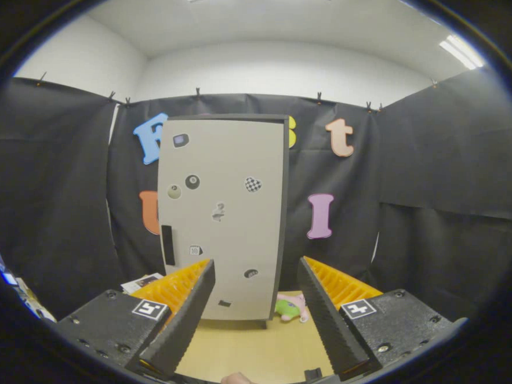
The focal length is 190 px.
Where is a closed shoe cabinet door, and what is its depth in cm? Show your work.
Pixel: (222, 220)
Edges: (158, 215), (283, 221)
Apparent size = sqrt((283 - 158)^2 + (221 - 215)^2) = 125 px
Actual size ≈ 37.7 cm
Depth = focal length * actual size / apparent size = 190 * 37.7 / 125 = 57.3 cm
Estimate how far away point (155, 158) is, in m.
1.072
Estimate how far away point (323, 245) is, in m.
1.171
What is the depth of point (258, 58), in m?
1.155
